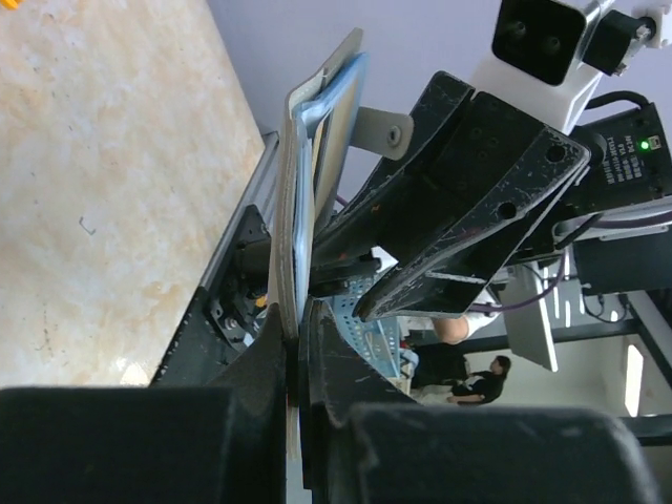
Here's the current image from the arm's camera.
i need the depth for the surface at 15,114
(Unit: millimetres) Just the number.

263

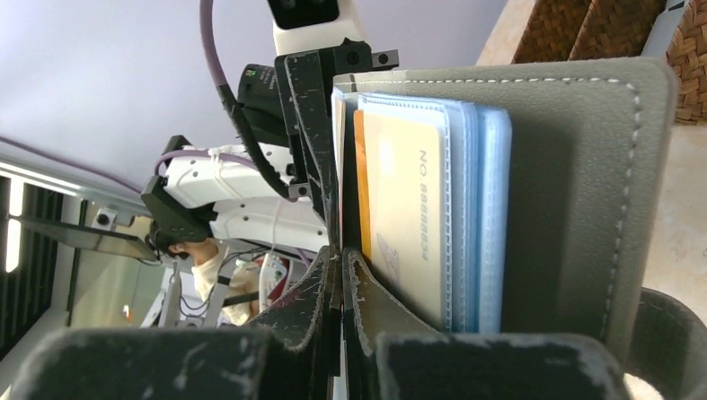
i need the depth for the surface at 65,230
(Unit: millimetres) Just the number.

752

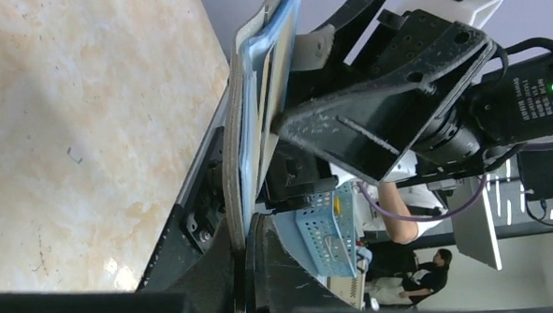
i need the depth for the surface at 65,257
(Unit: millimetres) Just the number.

275

